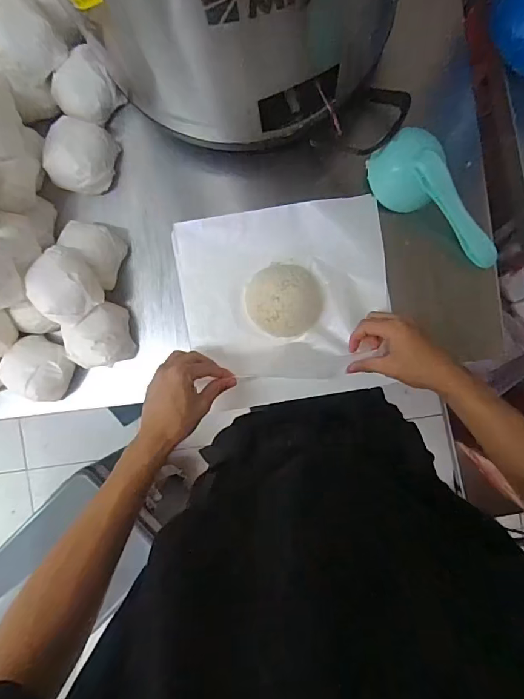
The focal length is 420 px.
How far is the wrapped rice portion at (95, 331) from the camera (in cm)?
55.4
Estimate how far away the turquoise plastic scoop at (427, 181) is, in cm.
51.8
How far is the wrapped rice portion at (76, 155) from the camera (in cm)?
54.3
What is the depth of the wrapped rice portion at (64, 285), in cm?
51.7
